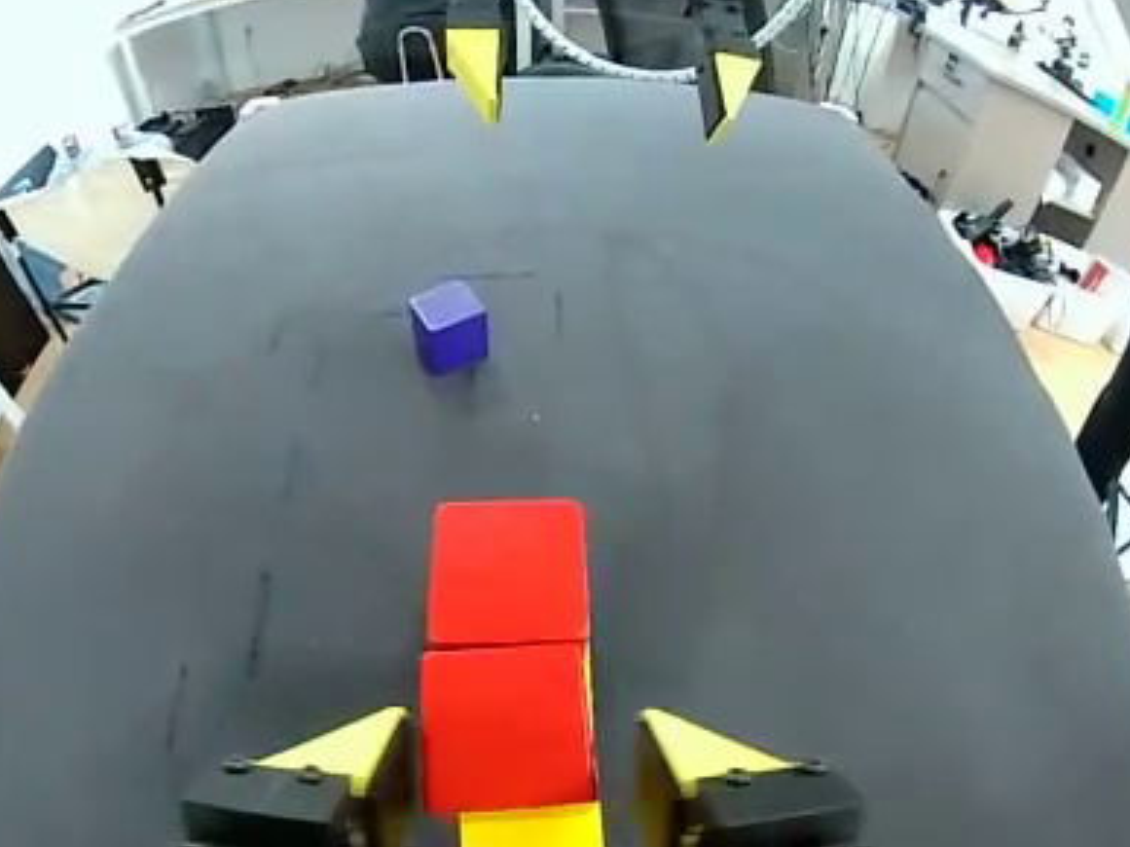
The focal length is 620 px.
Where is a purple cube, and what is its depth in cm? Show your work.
Position in the image: (445, 313)
Edges: (439, 283), (461, 368)
Size in the image = sqrt((461 - 439)**2 + (368 - 283)**2) = 88 px
Physical size ~ 4.5 cm
Depth = focal length * physical size / size in the image = 620 * 4.5 / 88 = 31.7 cm
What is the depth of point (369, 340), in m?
0.326
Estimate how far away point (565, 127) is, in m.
0.475
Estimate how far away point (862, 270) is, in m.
0.363
